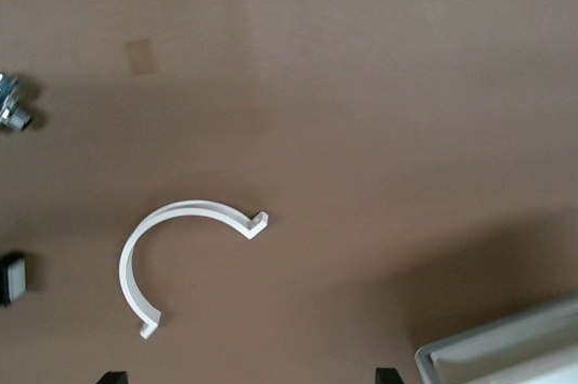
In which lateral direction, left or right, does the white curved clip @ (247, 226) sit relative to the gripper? Left.
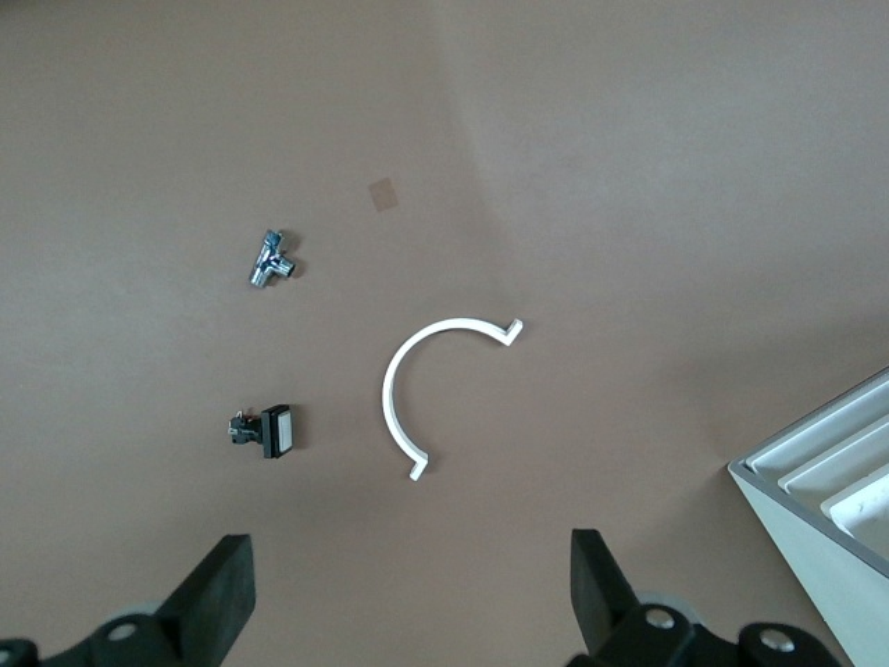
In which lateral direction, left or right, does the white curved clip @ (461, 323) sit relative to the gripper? Right.
